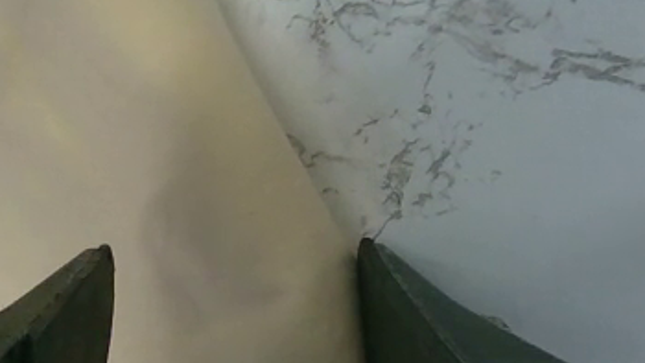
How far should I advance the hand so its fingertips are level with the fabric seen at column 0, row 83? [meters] Measured along the approach axis, the fingertips are short of the fabric seen at column 0, row 83 by 0.071 m.
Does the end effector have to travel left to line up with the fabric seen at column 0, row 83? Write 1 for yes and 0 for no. 1
